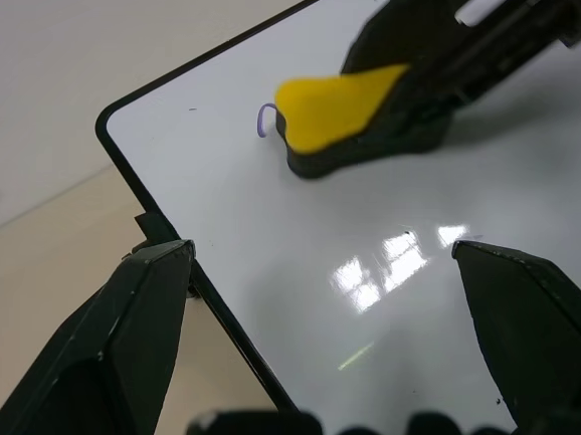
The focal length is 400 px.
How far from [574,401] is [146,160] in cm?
16.1

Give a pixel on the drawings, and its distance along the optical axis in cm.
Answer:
(261, 121), 17.6 cm

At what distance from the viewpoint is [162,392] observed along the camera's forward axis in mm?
79

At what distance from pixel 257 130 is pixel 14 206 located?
0.24 m

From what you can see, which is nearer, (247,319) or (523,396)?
(523,396)

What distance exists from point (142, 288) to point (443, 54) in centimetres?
11.2

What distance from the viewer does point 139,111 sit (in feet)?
0.60

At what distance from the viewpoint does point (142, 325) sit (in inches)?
2.74

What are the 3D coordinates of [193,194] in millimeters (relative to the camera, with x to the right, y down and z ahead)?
(-39, -9, 160)

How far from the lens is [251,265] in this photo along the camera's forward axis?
0.14 meters

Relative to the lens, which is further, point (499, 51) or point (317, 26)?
point (317, 26)

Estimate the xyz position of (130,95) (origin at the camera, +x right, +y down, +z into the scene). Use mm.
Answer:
(-76, -58, 189)

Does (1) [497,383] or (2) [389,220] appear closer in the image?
(1) [497,383]

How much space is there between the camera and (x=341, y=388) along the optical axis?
12.1 centimetres

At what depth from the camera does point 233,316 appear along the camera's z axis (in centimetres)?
13.5

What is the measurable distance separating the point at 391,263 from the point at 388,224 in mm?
16

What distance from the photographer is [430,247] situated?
14.4 cm

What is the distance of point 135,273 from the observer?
7.4 cm
